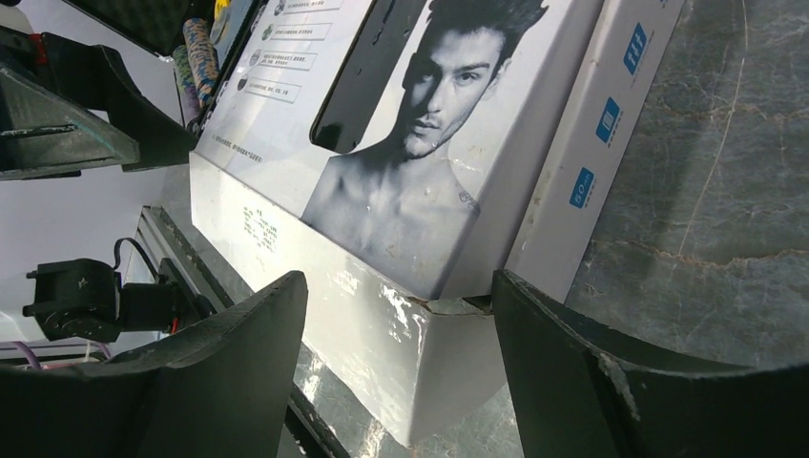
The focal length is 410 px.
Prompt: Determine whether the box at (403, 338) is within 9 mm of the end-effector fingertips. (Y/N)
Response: N

